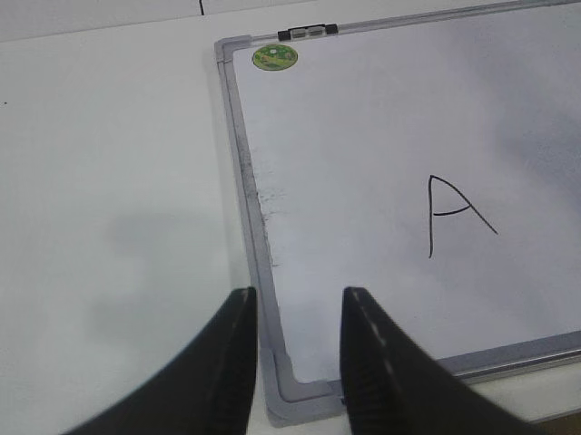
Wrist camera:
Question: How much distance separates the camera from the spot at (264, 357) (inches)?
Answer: 12.3 in

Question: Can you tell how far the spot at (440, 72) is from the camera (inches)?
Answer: 20.0 in

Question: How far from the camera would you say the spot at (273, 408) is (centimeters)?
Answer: 28.9 cm

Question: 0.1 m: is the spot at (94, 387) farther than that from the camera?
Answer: yes

